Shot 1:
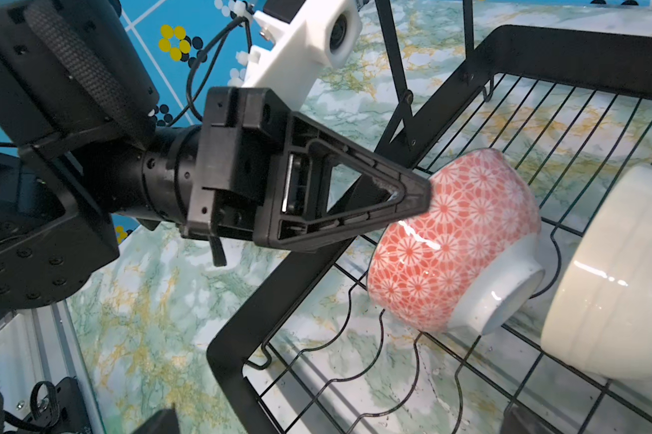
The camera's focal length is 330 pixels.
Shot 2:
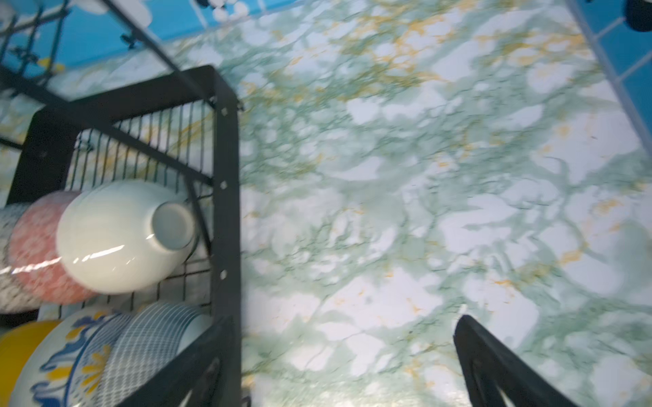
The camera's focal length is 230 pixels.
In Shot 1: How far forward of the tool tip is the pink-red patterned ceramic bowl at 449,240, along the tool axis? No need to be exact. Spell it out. three inches
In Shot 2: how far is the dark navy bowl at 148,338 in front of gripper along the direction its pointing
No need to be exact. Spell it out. two inches
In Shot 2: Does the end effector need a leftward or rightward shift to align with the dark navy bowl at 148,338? left
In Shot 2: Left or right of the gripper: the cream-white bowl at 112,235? left
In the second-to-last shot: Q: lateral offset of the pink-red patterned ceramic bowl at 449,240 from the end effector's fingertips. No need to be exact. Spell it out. two inches to the right
